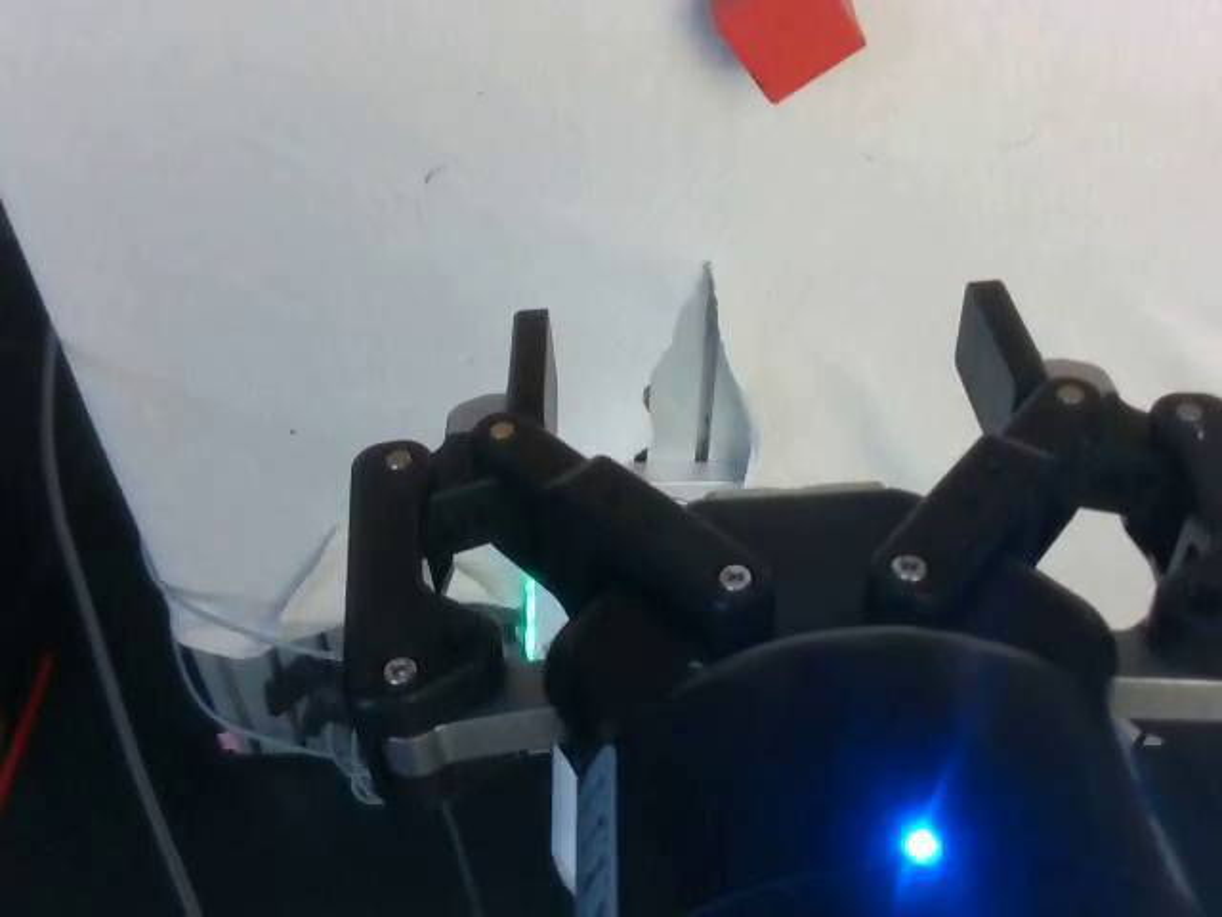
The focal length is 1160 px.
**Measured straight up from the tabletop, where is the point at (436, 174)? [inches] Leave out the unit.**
0.0

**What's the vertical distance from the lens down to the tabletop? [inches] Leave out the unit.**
21.3

